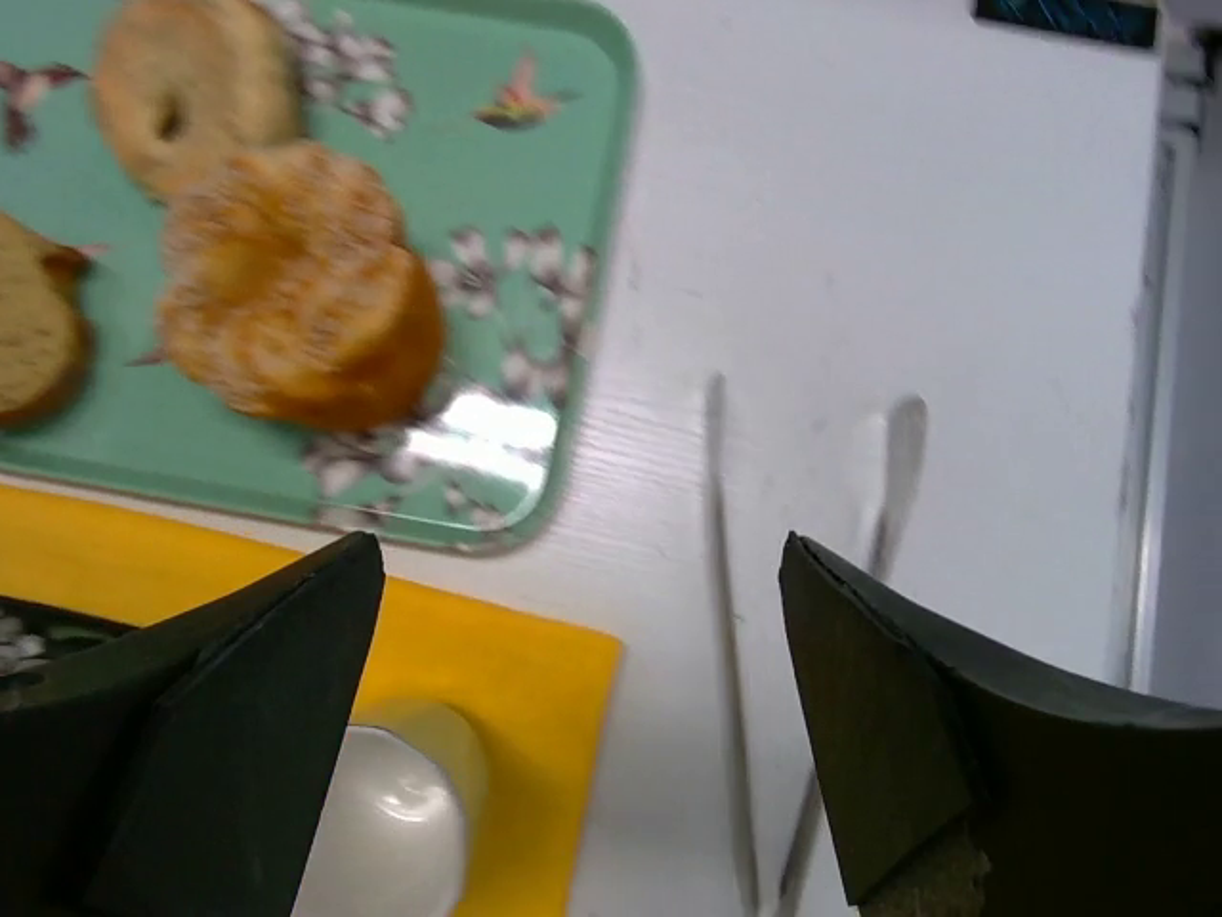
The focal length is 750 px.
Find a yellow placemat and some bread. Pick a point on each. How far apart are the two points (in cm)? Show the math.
Yellow placemat: at (531, 679), depth ≈ 36.6 cm
Bread: at (193, 75), depth ≈ 36.3 cm
Offset in the image plane ≈ 33.9 cm
Depth offset = 36.6 - 36.3 = 0.3 cm
Total distance = √(offset in the image plane² + depth offset²) = √(33.9² + 0.3²) = 33.9 cm
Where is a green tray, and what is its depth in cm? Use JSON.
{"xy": [506, 195], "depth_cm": 40.7}
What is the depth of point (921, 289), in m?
0.41
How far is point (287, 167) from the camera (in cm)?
31.8
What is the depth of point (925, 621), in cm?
9.9
